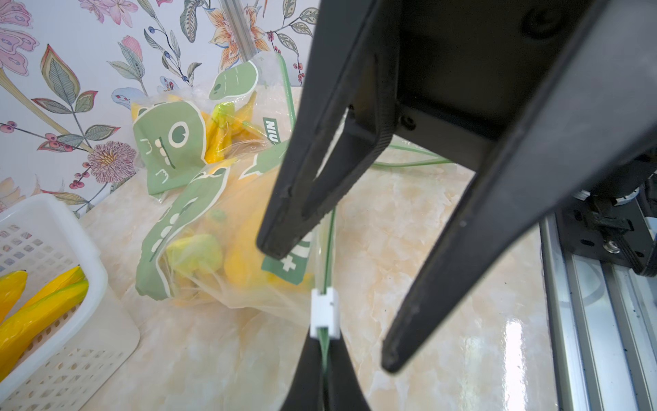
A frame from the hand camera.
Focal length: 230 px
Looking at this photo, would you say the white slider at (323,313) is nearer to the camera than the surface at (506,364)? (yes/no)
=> yes
